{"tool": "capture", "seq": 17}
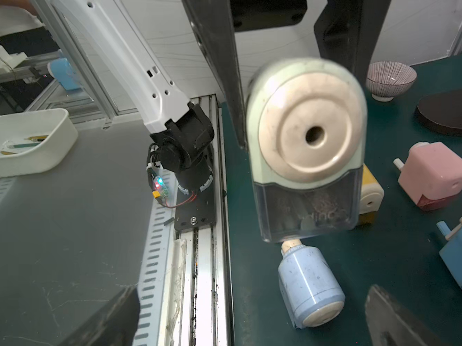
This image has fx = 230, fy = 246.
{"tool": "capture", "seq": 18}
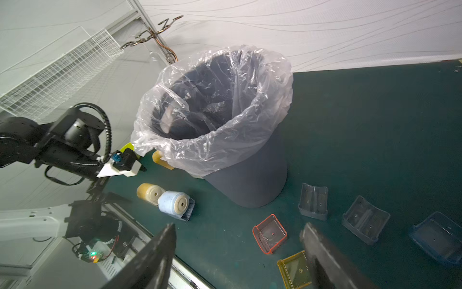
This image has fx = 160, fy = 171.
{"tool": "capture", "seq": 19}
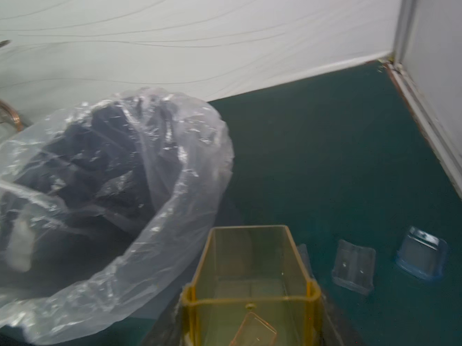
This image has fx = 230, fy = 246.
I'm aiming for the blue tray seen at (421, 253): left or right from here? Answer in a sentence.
For the blue tray seen at (421, 253), it's right.
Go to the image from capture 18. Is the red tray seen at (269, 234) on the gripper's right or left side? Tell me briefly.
right
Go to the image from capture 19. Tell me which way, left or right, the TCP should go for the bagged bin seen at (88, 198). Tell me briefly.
From what I can see, left.
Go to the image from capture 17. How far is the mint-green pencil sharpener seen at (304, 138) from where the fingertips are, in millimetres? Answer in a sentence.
I'd put it at 65 millimeters.
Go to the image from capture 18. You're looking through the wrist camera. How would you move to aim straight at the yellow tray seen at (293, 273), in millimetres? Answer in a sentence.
109 millimeters right and 270 millimeters down should do it.
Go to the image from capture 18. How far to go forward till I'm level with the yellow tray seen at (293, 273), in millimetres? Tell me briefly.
About 115 millimeters, forward only.
